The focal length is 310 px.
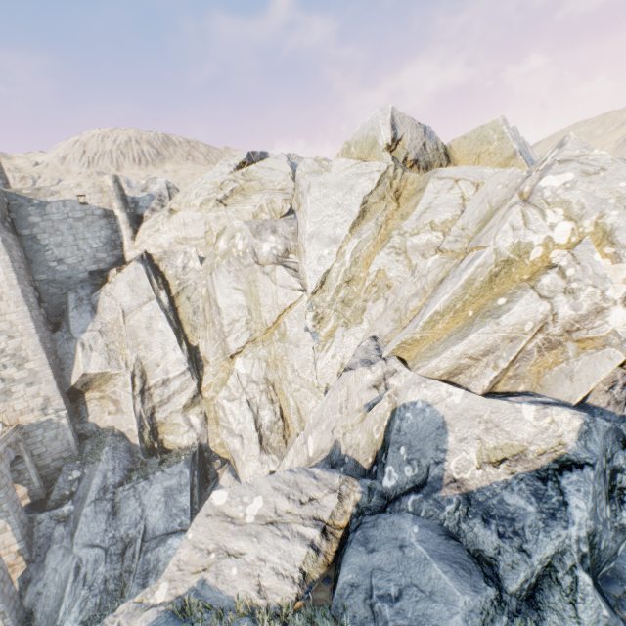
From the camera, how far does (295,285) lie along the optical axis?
1516 cm

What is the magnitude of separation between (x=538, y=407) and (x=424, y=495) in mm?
2682

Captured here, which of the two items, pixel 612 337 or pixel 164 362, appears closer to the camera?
pixel 612 337

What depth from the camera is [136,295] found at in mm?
20953

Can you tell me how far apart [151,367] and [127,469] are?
594cm

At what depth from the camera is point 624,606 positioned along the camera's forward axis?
445cm

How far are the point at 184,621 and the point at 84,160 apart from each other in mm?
95185

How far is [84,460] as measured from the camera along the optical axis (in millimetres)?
18844

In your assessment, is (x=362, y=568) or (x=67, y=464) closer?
(x=362, y=568)

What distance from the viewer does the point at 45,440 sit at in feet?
63.3

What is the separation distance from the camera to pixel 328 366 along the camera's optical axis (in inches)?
520

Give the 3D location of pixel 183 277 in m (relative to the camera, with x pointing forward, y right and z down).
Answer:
(21.53, -8.92, -2.46)

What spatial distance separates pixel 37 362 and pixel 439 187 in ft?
79.7

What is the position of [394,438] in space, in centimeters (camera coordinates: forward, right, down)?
(747, 195, 300)

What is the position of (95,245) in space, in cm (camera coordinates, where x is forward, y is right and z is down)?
(2236, -1555, -486)

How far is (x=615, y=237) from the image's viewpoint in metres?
6.77

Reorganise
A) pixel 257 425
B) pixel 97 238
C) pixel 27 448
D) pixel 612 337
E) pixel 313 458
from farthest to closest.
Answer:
pixel 97 238 → pixel 27 448 → pixel 257 425 → pixel 313 458 → pixel 612 337

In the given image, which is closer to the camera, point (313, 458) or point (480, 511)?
point (480, 511)

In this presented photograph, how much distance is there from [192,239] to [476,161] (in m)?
18.4

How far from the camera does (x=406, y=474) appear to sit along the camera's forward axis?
22.0 feet

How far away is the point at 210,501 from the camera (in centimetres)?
725

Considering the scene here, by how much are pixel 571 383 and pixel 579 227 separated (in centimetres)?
368

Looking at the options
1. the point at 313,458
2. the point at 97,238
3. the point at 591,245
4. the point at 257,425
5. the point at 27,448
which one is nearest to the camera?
the point at 591,245
